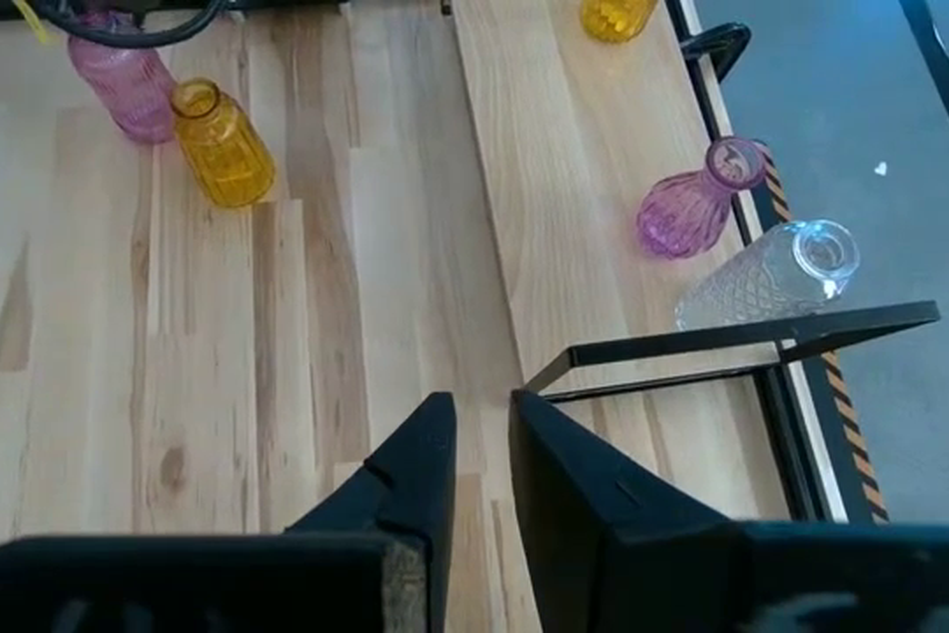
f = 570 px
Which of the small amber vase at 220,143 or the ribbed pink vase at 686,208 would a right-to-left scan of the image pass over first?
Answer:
the ribbed pink vase
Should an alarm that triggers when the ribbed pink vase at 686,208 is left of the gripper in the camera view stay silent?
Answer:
yes
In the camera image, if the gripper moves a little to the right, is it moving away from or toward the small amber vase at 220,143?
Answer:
away from
